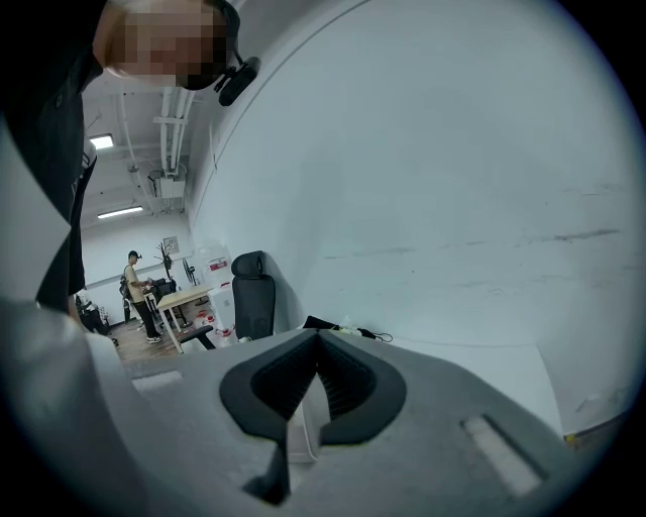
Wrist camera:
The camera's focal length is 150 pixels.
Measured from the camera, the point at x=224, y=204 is 124 cm away.
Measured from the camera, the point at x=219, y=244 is 140 cm away.
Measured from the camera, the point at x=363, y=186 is 44 cm away.
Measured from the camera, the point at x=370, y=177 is 42 cm away.
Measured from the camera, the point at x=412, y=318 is 42 cm away.
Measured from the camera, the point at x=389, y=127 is 34 cm away.
